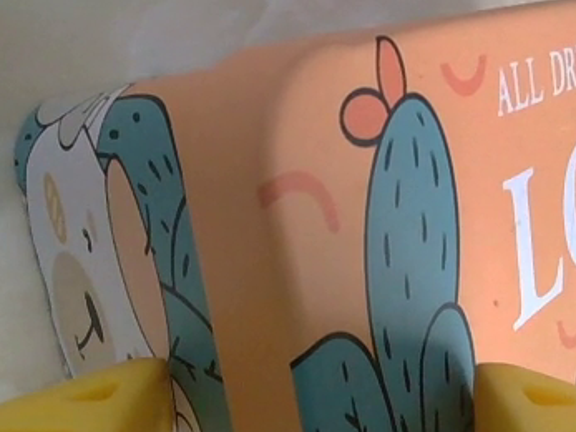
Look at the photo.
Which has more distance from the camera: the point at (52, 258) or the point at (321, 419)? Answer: The point at (52, 258).
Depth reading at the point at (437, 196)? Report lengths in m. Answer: Approximately 0.084 metres.
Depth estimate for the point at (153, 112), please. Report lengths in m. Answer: Approximately 0.079 metres.
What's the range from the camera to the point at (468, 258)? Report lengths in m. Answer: Approximately 0.090 metres.
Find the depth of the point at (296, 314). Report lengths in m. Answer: Approximately 0.070 metres.
